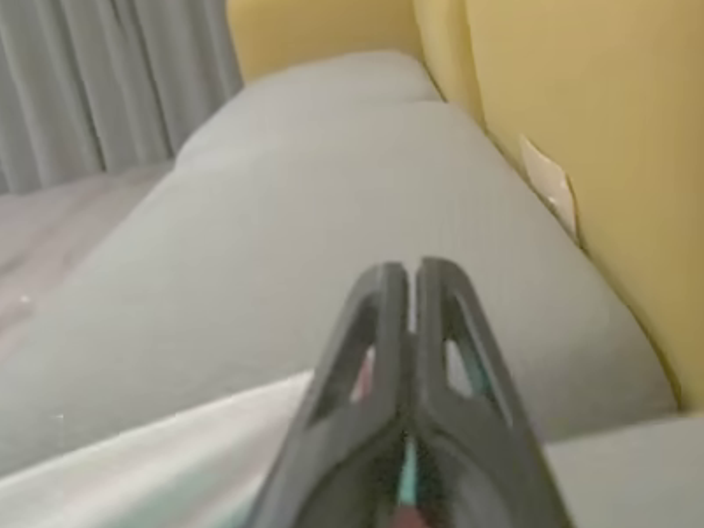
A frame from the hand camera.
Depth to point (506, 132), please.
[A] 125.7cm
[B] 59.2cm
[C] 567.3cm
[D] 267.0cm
A
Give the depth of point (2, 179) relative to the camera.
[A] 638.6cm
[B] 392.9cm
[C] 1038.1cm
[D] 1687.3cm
B
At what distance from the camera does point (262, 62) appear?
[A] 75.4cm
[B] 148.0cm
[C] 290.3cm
C
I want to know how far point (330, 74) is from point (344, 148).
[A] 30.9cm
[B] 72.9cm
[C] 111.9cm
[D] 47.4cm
C
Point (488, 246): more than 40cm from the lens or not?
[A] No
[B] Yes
B
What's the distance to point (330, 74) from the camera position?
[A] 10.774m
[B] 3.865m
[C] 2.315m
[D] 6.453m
C
